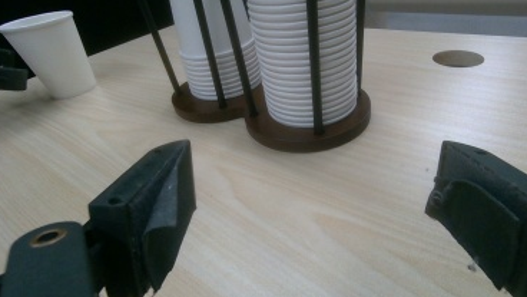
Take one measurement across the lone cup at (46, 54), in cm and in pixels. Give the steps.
Actual size ≈ 10.8 cm
Edge pixels: (33, 16), (62, 97)
Size in pixels = √((62 - 33)² + (97 - 16)²) = 86 px
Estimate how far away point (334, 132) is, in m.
0.230
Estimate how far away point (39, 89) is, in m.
0.420
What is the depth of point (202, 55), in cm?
27.3
